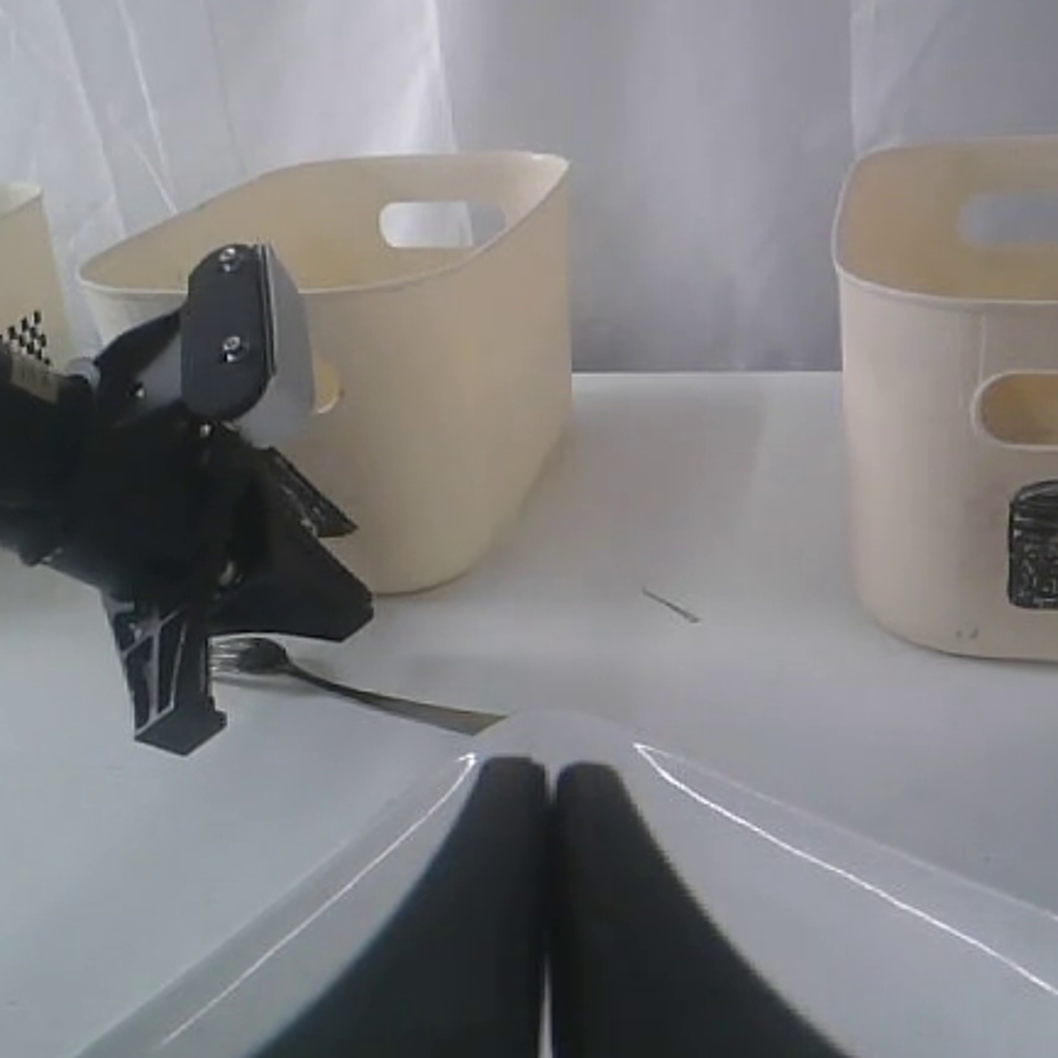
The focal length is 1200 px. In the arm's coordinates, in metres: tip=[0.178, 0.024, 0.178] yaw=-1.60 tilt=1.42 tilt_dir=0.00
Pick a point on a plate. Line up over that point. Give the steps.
Plate: at (919, 961)
Going straight down, the gripper lands: below the image
Gap right in the image ≈ 0.081 m
Gap up in the image ≈ 0.149 m
Image right, in the arm's axes = (cos(yaw), sin(yaw)) = (cos(-1.60), sin(-1.60)) = (-0.029, -1.000)
Image up, in the arm's axes = (-sin(yaw), cos(yaw)) = (1.000, -0.029)
Move = gap right · image right + gap up · image up = 0.081 · (-0.029, -1.000) + 0.149 · (1.000, -0.029) = (0.147, -0.085) m
Goal = tip + move = (0.178, 0.024) + (0.147, -0.085) = (0.325, -0.061) m
Distance to move = √(0.147² + (-0.085)²) = 0.170 m
Lined up to begin with (within 0.02 m)? 0.170 ≥ 0.02, so no
